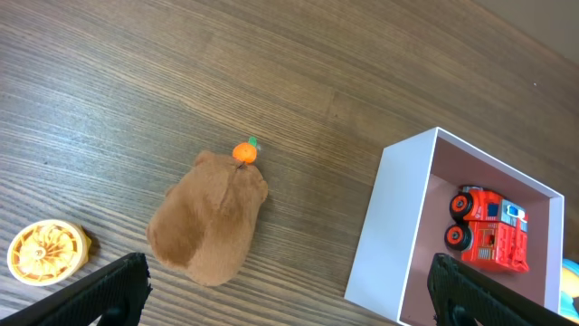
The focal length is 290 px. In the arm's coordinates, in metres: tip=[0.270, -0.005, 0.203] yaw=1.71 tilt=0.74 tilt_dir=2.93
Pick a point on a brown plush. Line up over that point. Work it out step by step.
Brown plush: pixel (202, 225)
Spot straight below the gripper: (232, 247)
Gap right in the picture ~ -0.024 m
Gap up in the picture ~ 0.015 m
Picture right, in the arm's axes = (cos(yaw), sin(yaw)) = (cos(1.71), sin(1.71)) = (-0.139, 0.990)
Picture up, in the arm's axes = (-sin(yaw), cos(yaw)) = (-0.990, -0.139)
Move = gap right * picture right + gap up * picture up = -0.024 * (-0.139, 0.990) + 0.015 * (-0.990, -0.139) = (-0.012, -0.026) m
New position = tip + move = (0.270, -0.005) + (-0.012, -0.026) = (0.258, -0.031) m
Length of the move = sqrt((-0.012)**2 + (-0.026)**2) = 0.029 m
Lined up before the move (within 0.02 m)? 0.029 >= 0.02, so no
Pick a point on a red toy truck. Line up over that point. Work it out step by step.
Red toy truck: pixel (487, 234)
Spot straight below the gripper: (232, 247)
Gap right in the picture ~ 0.293 m
Gap up in the picture ~ 0.011 m
Picture right, in the arm's axes = (cos(yaw), sin(yaw)) = (cos(1.71), sin(1.71)) = (-0.139, 0.990)
Picture up, in the arm's axes = (-sin(yaw), cos(yaw)) = (-0.990, -0.139)
Move = gap right * picture right + gap up * picture up = 0.293 * (-0.139, 0.990) + 0.011 * (-0.990, -0.139) = (-0.052, 0.289) m
New position = tip + move = (0.270, -0.005) + (-0.052, 0.289) = (0.218, 0.284) m
Length of the move = sqrt((-0.052)**2 + 0.289**2) = 0.294 m
Lined up before the move (within 0.02 m)? 0.294 >= 0.02, so no
